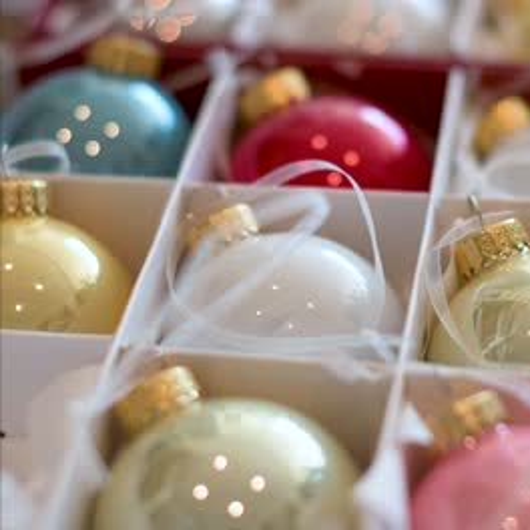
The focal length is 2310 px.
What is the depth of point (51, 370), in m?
0.591
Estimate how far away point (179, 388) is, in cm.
56.5
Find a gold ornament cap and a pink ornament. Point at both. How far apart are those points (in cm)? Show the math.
Gold ornament cap: pixel (157, 400), depth ≈ 56.3 cm
Pink ornament: pixel (336, 145), depth ≈ 64.2 cm
Gap across the image ≈ 7.7 cm
Depth gap = 64.2 - 56.3 = 7.9 cm
Straight-line distance = √(gap across the image² + depth gap²) = √(7.7² + 7.9²) = 11.0 cm
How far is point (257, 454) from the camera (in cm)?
54.3
